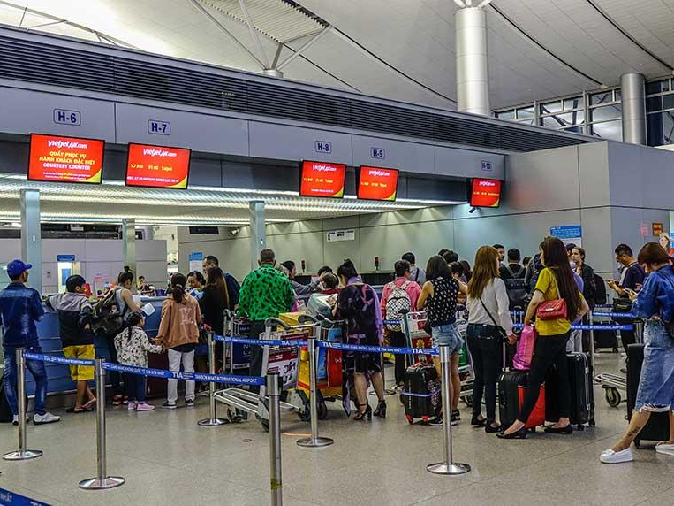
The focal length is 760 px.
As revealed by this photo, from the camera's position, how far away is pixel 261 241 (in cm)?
1283

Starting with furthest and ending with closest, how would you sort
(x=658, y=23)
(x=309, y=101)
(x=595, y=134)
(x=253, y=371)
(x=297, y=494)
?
(x=595, y=134) > (x=658, y=23) > (x=309, y=101) > (x=253, y=371) > (x=297, y=494)

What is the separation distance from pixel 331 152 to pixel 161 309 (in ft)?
14.2

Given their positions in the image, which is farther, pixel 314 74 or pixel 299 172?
pixel 314 74

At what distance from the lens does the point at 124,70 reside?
33.0 ft

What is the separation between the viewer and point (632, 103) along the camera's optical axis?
2600 centimetres

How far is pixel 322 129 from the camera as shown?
1245cm

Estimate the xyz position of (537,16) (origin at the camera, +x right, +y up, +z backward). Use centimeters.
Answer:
(594, 700, -2237)

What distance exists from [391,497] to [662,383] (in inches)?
80.9

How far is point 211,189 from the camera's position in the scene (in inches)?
474

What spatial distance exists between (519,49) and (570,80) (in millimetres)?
3130

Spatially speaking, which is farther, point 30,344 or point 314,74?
point 314,74

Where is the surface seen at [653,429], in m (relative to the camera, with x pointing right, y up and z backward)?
(2.33, -1.30, -5.56)

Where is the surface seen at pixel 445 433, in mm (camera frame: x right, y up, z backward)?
(747, -1235, -5196)

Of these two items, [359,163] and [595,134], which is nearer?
[359,163]

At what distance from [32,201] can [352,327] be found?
5440 millimetres

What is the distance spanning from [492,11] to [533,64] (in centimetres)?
373

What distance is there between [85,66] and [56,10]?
60.5 feet

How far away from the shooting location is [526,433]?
626 cm

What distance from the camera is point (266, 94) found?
1174cm

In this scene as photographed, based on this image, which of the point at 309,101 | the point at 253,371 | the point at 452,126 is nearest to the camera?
the point at 253,371

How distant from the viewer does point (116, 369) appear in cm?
567

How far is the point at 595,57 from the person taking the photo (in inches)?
969
